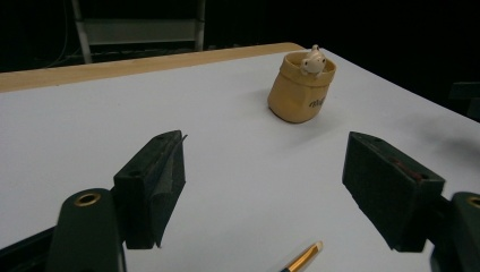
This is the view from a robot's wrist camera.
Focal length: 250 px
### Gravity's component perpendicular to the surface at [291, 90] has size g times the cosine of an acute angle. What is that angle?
~85°

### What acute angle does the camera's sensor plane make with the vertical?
~39°

